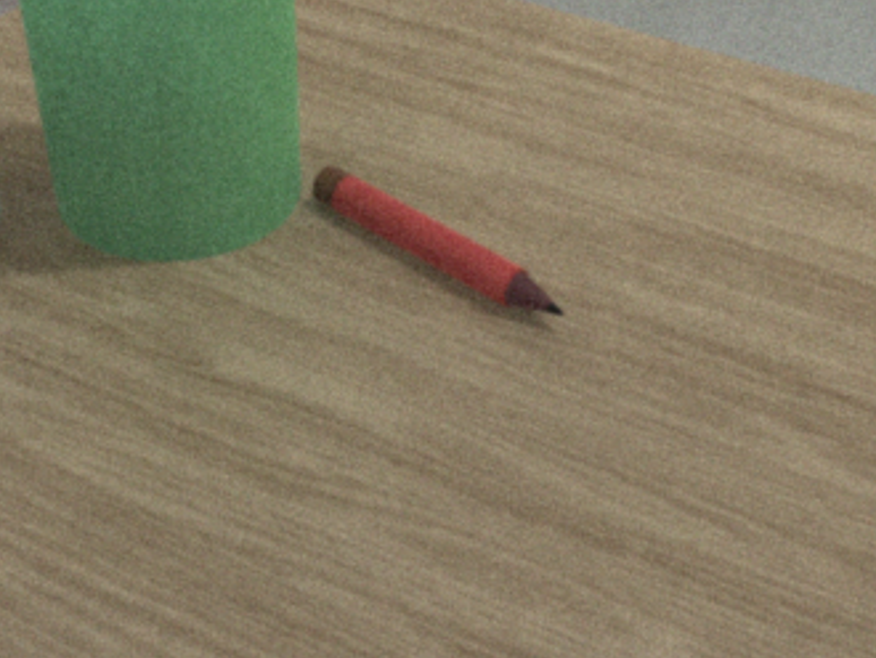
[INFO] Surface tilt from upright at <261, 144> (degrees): 1
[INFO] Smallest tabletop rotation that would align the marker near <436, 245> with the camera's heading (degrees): 49
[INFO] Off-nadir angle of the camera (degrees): 50
